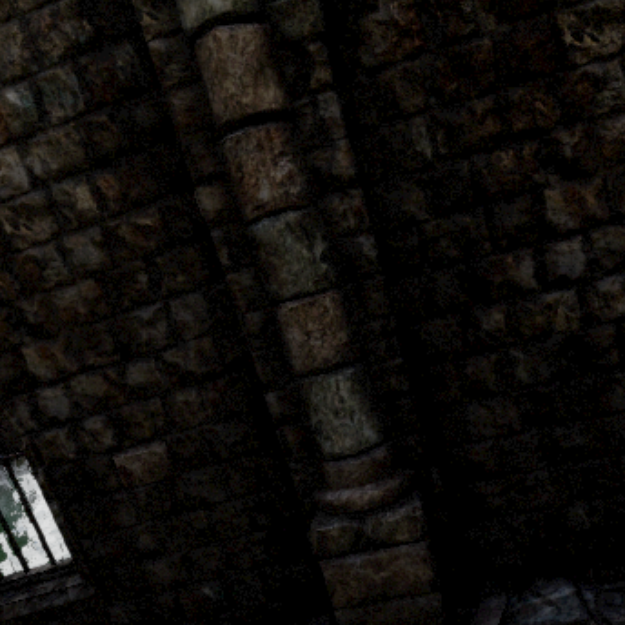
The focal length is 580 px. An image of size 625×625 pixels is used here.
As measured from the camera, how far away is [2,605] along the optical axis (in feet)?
21.0

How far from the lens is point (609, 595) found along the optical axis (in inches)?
188

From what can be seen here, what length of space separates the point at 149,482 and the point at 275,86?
3.85 m

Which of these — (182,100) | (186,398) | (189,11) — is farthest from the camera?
(186,398)

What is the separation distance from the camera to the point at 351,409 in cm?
487

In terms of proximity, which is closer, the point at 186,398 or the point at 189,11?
the point at 189,11

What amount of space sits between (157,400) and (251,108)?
2817mm

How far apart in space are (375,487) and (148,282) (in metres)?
2.79

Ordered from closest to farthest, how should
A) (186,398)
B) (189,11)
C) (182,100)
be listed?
(189,11), (182,100), (186,398)

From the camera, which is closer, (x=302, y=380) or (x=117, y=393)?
(x=302, y=380)

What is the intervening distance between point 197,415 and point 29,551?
22577 millimetres

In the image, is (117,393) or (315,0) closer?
(315,0)

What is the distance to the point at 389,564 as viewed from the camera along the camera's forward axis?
15.7 ft

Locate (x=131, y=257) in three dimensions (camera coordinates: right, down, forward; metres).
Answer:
(-1.61, -0.44, 5.54)

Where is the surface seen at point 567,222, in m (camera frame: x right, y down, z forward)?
(2.16, -0.72, 4.89)

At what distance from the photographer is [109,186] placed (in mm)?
5474

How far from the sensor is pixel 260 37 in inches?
182

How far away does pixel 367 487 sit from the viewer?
4871 millimetres

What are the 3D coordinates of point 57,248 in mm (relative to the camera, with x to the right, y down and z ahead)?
(-2289, -520, 5622)

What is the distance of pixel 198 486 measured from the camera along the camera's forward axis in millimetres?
5801

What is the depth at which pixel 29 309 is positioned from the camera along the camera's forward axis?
18.9ft

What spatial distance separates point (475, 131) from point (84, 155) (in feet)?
11.0

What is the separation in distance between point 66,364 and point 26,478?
2745 centimetres
